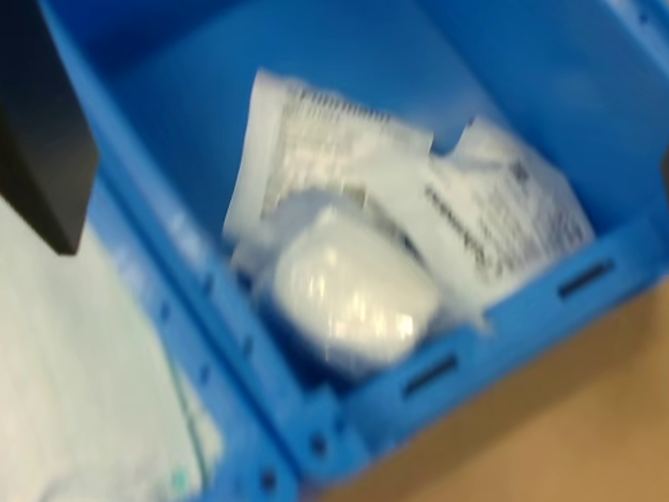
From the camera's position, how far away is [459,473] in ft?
0.99

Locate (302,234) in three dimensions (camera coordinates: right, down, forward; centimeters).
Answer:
(-1.0, -0.5, 25.4)

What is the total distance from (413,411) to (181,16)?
0.20 meters

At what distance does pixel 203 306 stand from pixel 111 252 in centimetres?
2.9

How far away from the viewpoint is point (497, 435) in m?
0.31

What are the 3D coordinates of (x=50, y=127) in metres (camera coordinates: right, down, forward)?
(-0.034, -0.015, 0.102)

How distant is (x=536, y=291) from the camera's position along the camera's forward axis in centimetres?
26.3

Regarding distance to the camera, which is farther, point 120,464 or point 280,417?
point 120,464

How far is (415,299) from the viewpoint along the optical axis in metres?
0.26

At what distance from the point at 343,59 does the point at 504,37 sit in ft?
0.26

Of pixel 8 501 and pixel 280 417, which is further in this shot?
pixel 8 501

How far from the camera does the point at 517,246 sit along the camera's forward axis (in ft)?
0.92

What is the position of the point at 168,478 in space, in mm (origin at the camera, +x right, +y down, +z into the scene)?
(-59, 81, 300)

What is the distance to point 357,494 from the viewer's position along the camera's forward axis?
0.31 meters

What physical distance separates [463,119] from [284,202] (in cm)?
9.6

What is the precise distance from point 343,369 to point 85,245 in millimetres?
133

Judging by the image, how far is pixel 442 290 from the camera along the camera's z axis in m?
0.27

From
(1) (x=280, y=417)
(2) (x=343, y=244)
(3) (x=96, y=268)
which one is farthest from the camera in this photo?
(3) (x=96, y=268)

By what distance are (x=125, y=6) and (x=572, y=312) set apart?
0.718 feet

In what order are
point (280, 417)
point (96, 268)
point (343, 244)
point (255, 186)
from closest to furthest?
point (280, 417)
point (343, 244)
point (255, 186)
point (96, 268)

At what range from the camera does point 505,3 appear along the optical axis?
0.28m

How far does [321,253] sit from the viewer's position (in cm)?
25.2

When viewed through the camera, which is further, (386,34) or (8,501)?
(386,34)
